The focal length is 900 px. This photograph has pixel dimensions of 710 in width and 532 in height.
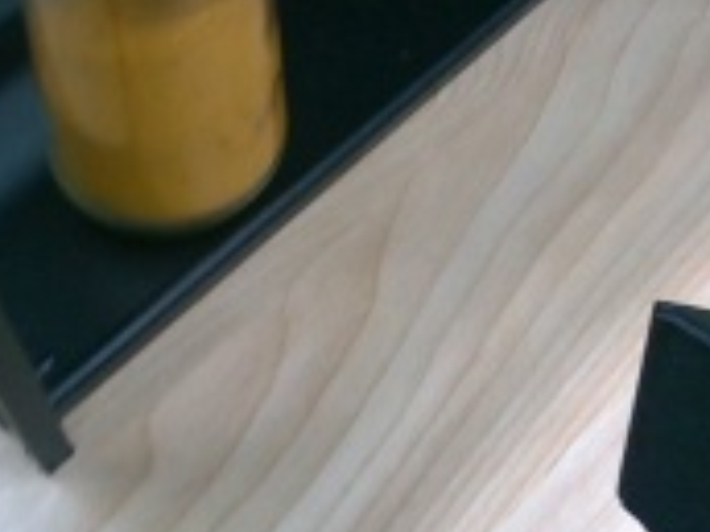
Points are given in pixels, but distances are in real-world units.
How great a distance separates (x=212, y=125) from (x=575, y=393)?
5.09 inches

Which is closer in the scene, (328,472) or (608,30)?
(328,472)

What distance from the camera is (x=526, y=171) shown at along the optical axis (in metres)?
0.31

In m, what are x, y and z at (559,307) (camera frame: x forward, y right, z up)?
(0.283, 0.059, -0.013)

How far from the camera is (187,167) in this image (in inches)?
10.44

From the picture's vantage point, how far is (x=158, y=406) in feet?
0.84

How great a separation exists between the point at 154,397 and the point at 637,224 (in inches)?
6.30

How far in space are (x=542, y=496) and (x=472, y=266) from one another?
0.07 m

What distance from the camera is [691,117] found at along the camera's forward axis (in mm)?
329

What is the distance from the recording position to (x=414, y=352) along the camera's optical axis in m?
0.27

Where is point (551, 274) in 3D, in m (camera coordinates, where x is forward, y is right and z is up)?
(0.289, 0.058, -0.003)

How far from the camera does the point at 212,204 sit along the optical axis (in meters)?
0.28

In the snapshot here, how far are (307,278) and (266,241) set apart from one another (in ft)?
0.06

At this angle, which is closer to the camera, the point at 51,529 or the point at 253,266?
the point at 51,529

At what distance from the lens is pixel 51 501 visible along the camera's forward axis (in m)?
0.24

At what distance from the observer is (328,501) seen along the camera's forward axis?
244 millimetres

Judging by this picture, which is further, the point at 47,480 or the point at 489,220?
the point at 489,220
